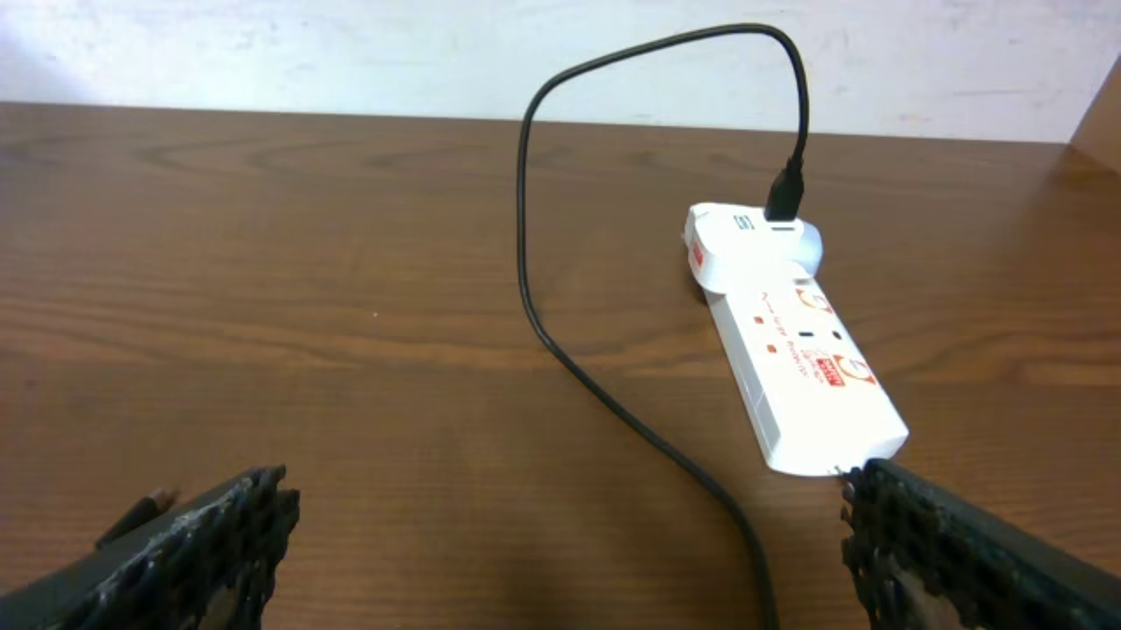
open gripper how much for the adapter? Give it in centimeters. 5.7
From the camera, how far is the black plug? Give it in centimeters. 30.7
